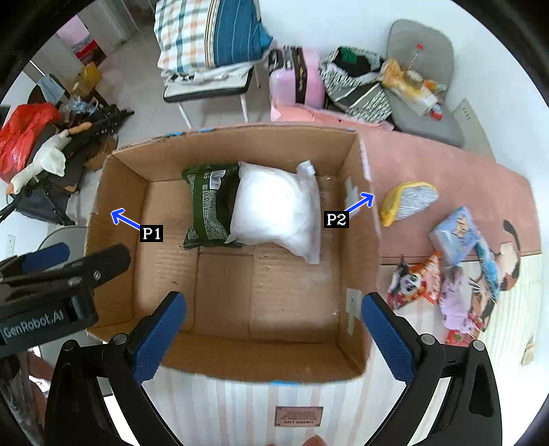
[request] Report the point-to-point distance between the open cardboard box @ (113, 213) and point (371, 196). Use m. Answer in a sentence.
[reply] The distance from the open cardboard box @ (113, 213) to point (371, 196) is 0.333 meters.
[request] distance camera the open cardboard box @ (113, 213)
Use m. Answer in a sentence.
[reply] From the viewpoint of this photo, the open cardboard box @ (113, 213) is 0.248 meters away.
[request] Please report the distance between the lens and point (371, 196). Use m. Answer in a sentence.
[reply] From the viewpoint of this photo, point (371, 196) is 0.180 meters away.
